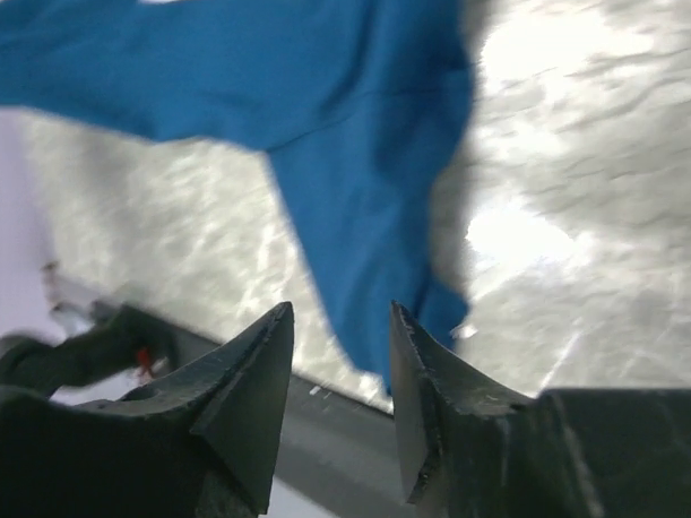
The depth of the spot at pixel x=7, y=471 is 3 cm.
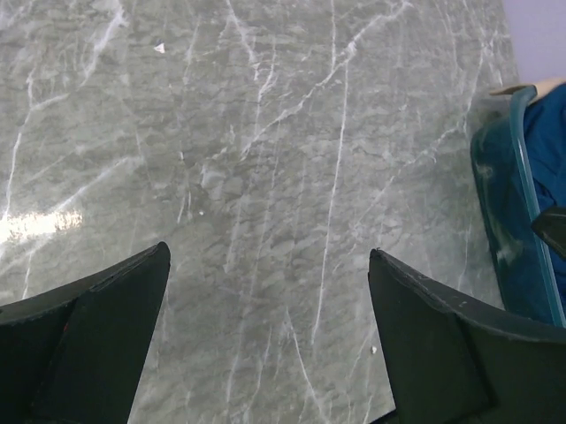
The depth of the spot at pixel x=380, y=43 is 45 cm.
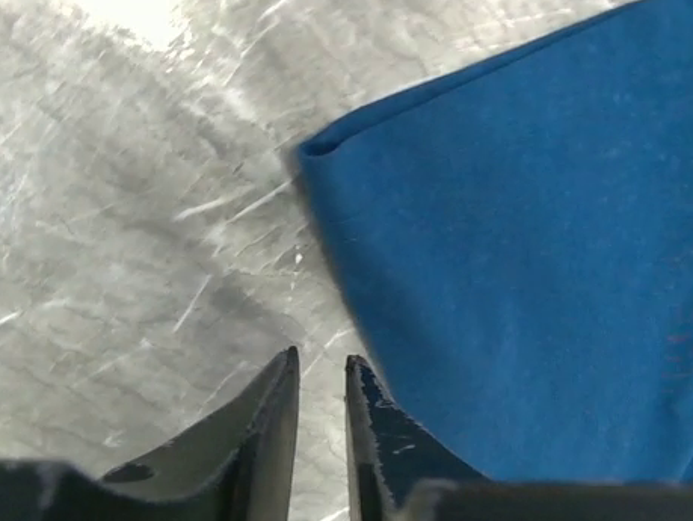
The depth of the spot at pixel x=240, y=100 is 16 cm.
